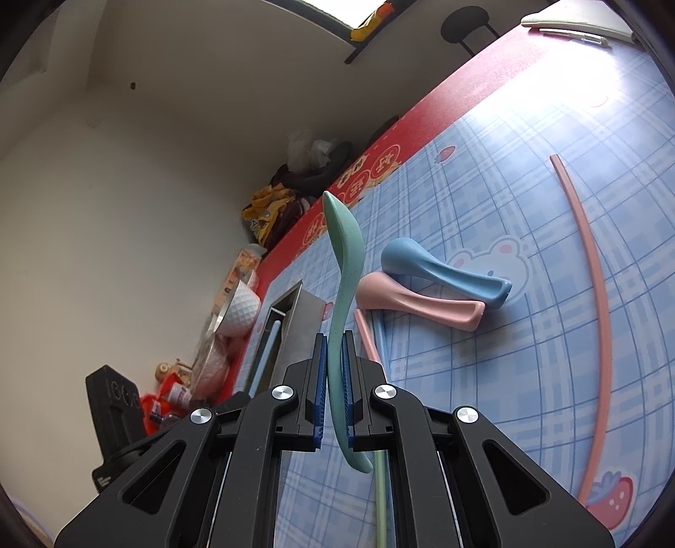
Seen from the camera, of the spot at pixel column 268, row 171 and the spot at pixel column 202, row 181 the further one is the spot at pixel column 268, row 171.
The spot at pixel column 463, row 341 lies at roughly 13 cm from the camera.
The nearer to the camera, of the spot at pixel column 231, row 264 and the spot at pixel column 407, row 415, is the spot at pixel column 407, row 415.
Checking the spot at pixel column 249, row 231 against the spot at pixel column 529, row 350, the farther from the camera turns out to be the spot at pixel column 249, row 231.
